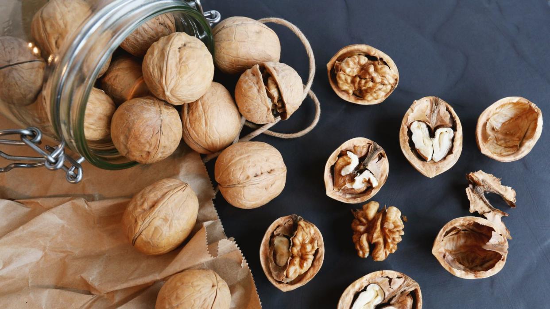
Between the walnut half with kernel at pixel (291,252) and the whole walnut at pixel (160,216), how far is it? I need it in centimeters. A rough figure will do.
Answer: About 7 cm
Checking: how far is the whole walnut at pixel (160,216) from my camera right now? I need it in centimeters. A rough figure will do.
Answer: About 26 cm
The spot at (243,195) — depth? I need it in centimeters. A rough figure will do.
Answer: About 28 cm
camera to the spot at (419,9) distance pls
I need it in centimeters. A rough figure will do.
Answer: About 34 cm
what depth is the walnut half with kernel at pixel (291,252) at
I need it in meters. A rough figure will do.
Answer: About 0.28 m
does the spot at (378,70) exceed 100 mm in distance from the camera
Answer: Yes
